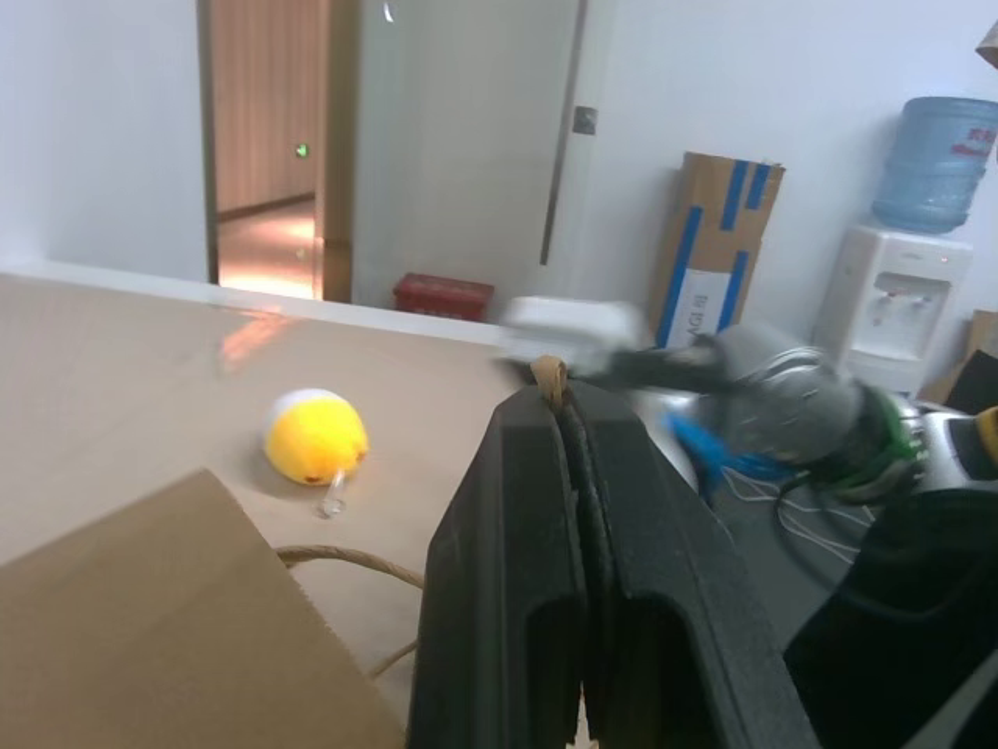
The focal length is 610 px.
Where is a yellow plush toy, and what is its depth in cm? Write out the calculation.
Pixel: (315, 439)
Edge pixels: (276, 402), (353, 474)
Apparent span = √((353 - 276)² + (474 - 402)²) = 105 px
Physical span ≈ 7.5 cm
Depth = focal length × physical span / apparent span = 610 × 7.5 / 105 = 43.6 cm
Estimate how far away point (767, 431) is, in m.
0.281
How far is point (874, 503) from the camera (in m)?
0.308
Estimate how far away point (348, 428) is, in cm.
42.7
